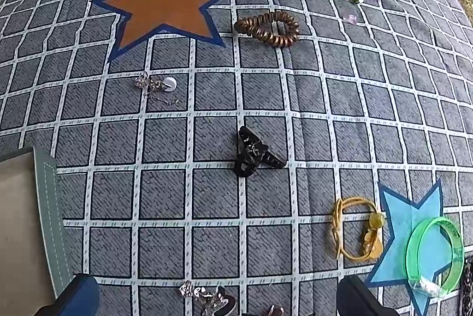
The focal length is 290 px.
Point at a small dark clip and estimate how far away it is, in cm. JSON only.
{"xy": [255, 152], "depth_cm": 21.1}
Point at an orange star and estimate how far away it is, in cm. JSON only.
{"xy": [173, 4], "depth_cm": 25.0}
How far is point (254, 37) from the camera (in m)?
0.231
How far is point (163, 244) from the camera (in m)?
0.208
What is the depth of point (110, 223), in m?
0.208
